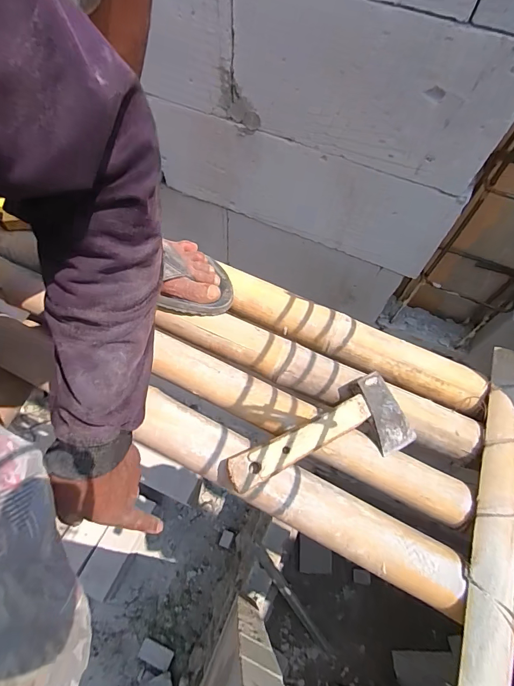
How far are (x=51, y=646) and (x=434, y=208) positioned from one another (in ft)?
2.282

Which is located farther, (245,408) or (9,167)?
(245,408)

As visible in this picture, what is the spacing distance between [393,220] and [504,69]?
25.2cm

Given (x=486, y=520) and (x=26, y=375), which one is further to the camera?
(x=26, y=375)

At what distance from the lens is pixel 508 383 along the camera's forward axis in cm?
51.4

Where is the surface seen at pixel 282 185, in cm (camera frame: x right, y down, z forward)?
(4.7, -30.0, 71.5)

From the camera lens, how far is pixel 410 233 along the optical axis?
0.672 meters

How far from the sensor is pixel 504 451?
0.468 meters

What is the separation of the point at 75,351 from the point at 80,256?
0.075m

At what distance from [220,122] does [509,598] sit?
0.773 m

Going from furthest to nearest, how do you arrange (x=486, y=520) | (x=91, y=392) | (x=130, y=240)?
(x=486, y=520), (x=91, y=392), (x=130, y=240)

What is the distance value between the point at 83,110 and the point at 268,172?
58.2 cm

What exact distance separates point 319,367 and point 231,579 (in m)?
2.439

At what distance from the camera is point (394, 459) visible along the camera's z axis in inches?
18.41

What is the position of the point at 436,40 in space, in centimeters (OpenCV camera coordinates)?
(21.2, -35.9, 44.8)

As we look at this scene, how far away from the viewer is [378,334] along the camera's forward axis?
555 millimetres

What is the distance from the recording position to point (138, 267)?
0.259m

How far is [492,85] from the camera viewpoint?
1.502 feet

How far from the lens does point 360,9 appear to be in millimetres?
453

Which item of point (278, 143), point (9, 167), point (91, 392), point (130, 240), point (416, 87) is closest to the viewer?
point (9, 167)

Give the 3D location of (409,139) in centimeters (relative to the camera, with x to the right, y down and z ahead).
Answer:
(22.3, -29.9, 55.5)

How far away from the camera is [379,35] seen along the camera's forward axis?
46.6 cm
